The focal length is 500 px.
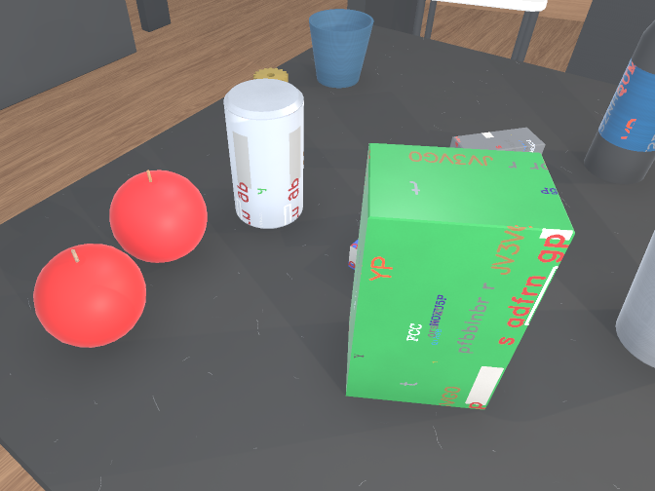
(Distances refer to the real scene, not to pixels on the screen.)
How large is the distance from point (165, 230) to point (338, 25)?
1.457ft

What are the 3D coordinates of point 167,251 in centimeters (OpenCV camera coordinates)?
(-13.0, 0.5, 40.0)

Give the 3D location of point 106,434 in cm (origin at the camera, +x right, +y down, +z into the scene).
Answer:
(-14.5, 12.3, 32.0)

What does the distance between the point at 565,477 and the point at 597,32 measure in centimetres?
196.8

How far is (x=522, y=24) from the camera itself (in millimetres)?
2108

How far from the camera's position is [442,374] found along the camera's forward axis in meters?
0.322

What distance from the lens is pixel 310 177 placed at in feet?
1.751

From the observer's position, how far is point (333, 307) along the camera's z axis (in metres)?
0.406

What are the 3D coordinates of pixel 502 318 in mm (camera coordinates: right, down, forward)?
(95, 39, 280)

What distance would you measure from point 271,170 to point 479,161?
0.645 ft

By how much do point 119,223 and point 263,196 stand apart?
12.3 centimetres

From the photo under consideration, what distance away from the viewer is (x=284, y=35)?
2.642 meters

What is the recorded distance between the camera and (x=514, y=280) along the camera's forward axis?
0.850ft

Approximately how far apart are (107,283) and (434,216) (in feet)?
0.733

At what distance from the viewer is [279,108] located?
1.287 ft

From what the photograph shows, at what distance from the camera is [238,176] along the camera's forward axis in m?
0.437

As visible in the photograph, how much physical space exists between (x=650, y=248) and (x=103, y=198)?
46.9cm

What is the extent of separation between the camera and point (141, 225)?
38.4cm
